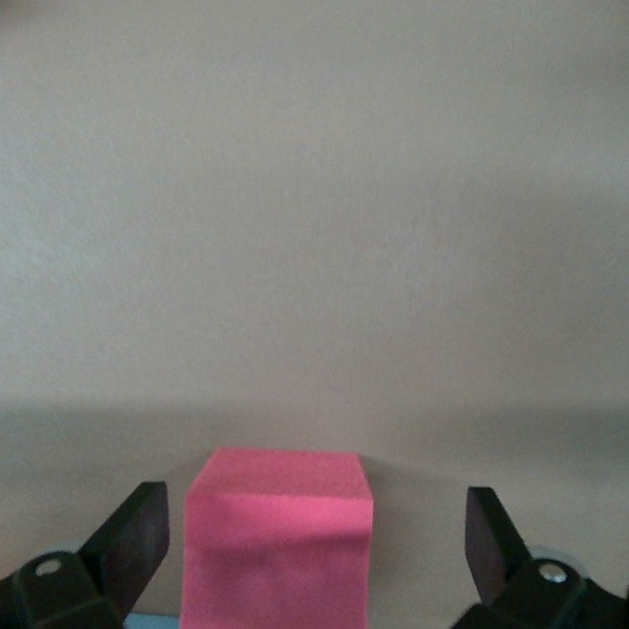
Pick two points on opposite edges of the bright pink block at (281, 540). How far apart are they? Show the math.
Actual size ≈ 5.6 cm
Opposite edges: (185, 537), (369, 544)
Apparent size = √((369 − 185)² + (544 − 537)²) = 184 px
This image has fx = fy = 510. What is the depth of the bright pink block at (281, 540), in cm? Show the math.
Distance from the camera = focal length × actual size ÷ apparent size = 510 × 5.6 ÷ 184 = 15.5 cm
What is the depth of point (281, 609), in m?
0.155
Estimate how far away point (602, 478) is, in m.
0.229
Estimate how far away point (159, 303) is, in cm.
21.2
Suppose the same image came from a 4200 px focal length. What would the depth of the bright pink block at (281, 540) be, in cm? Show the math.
Distance from the camera = focal length × actual size ÷ apparent size = 4200 × 5.6 ÷ 184 = 127.8 cm
